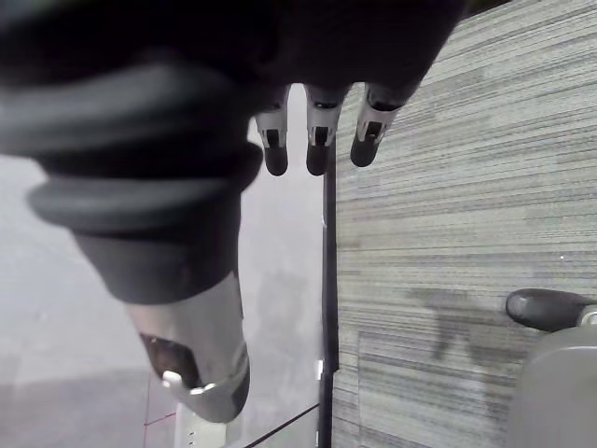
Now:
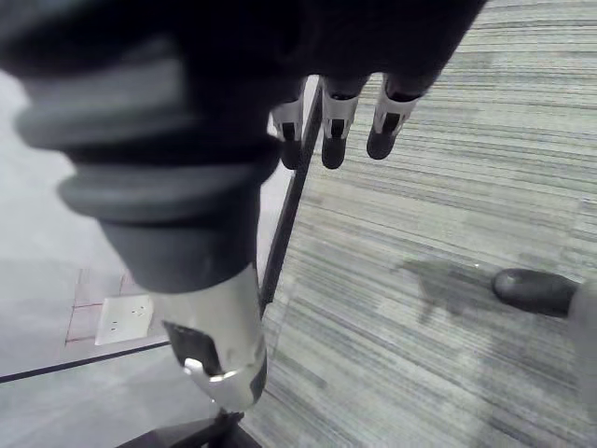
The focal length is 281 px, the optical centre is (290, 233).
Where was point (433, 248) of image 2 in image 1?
[505, 254]
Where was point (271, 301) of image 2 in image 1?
[338, 367]
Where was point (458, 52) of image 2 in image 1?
[448, 77]
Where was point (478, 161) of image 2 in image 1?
[511, 158]
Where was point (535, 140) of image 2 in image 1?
[560, 124]
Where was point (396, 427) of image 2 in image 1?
out of view
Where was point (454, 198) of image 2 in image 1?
[504, 199]
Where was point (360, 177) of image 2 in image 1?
[394, 209]
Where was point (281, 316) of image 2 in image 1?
[355, 383]
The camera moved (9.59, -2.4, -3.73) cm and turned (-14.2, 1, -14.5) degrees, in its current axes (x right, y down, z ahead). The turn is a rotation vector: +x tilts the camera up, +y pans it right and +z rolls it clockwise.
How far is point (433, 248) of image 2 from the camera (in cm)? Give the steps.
Match in image 1: (505, 254)
Lens distortion: small
Without the rotation = (505, 254) rotated by (14.2, -1, 14.5) degrees = (492, 237)
Parallax in x = 492 - 433 = 59 px
Pixels from centre = 492 - 290 = 202 px
Depth = (focal length * move right - pixels from centre * move ahead) / parallax = (281 * 9.59 - 202 * (-3.73)) / 59 = (2694.79 - (-753.46)) / 59 = 3448.25 / 59 = 58.4 cm
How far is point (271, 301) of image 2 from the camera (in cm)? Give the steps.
Match in image 1: (338, 367)
Lens distortion: small
Without the rotation = (338, 367) rotated by (14.2, -1, 14.5) degrees = (305, 296)
Parallax in x = 305 - 271 = 34 px
Pixels from centre = 305 - 290 = 15 px
Depth = (focal length * move right - pixels from centre * move ahead) / parallax = (281 * 9.59 - 15 * (-3.73)) / 34 = (2694.79 - (-55.95)) / 34 = 2750.74 / 34 = 80.9 cm
